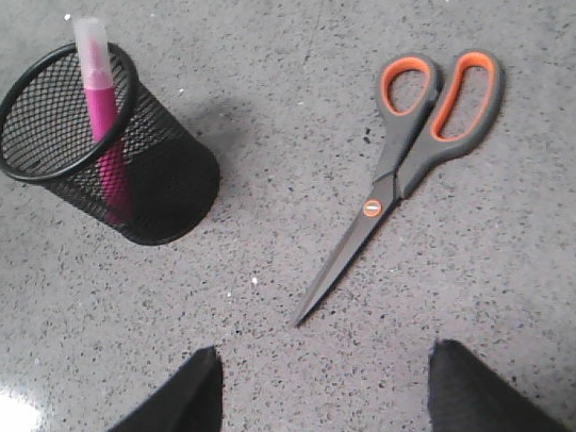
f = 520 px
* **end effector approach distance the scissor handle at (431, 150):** 19.7 cm.
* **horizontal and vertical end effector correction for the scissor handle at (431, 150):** 6.0 cm to the right; 1.5 cm up.
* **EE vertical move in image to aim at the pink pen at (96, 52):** Up.
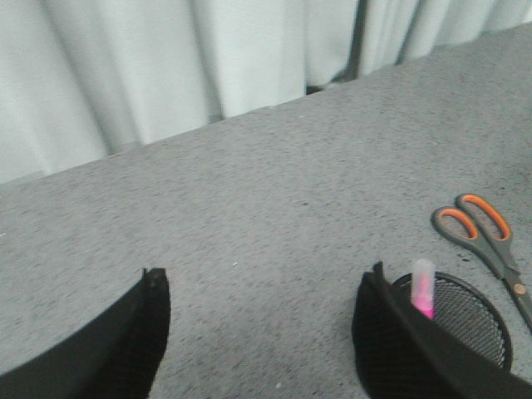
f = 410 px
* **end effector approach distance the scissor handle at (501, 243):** 28.9 cm.
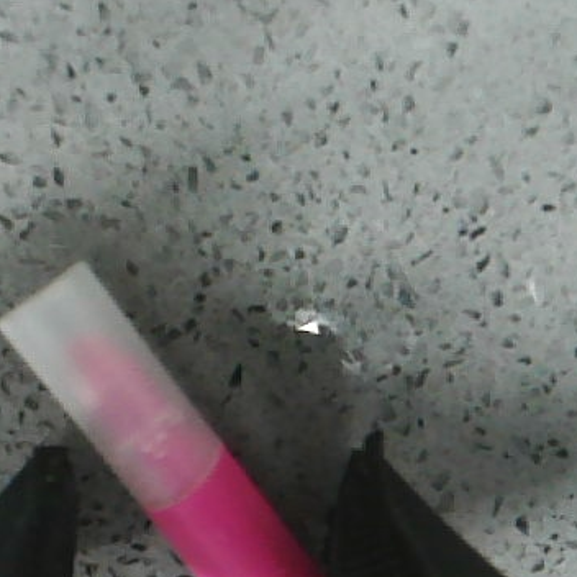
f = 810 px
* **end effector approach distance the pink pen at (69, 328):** 0.7 cm.
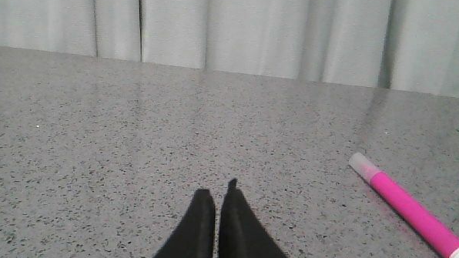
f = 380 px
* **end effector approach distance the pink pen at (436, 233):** 11.5 cm.
